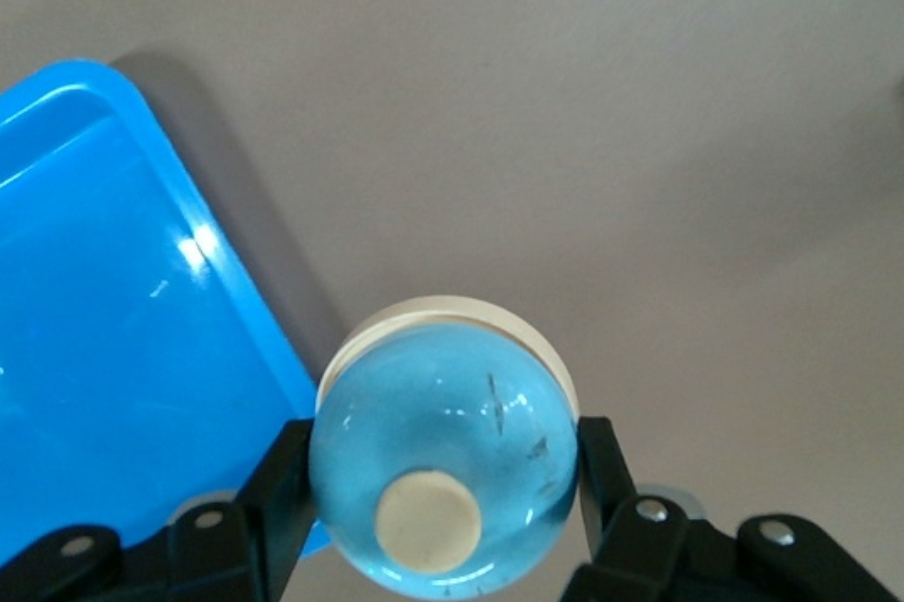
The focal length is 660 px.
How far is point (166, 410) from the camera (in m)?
0.343
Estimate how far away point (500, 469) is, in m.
0.124
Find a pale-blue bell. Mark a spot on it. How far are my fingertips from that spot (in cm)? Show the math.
Where the fingertips would meet: pixel (446, 445), depth ~ 16.4 cm
Pale-blue bell: pixel (442, 459), depth ~ 12.2 cm
Forward = object depth - fingertip depth = 12.2 - 16.4 = -4.2 cm
Right of the fingertips ~ 0.2 cm
Down from the fingertips ~ -1.3 cm
Straight-line distance = sqrt(forward**2 + right**2 + down**2) = sqrt((-4.2)**2 + 0.2**2 + (-1.3)**2) = 4.4 cm
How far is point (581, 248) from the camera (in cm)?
32.4
